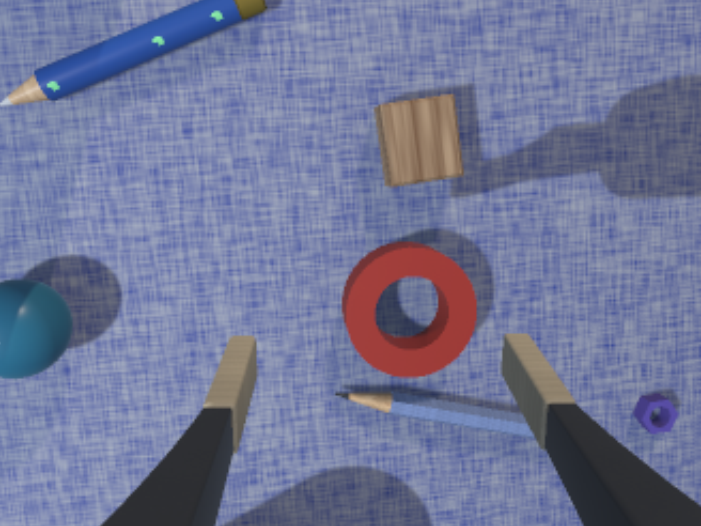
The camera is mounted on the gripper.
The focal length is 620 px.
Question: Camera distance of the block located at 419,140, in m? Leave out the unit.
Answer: 0.250

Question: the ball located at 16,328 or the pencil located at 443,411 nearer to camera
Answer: ball

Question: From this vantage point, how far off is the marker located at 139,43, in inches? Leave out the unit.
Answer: 9.4

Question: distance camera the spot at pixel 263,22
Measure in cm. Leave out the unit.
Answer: 25.6

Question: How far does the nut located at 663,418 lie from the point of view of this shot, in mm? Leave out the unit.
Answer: 300

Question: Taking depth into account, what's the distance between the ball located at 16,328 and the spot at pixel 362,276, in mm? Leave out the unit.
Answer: 133

